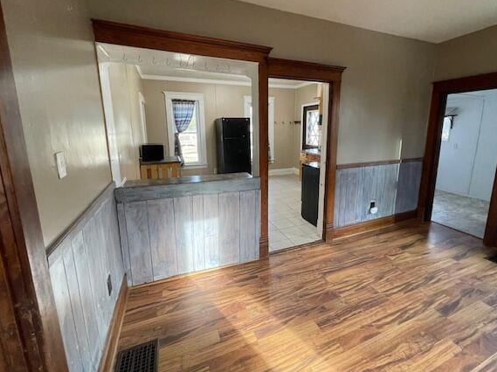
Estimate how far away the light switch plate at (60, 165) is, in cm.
103.5
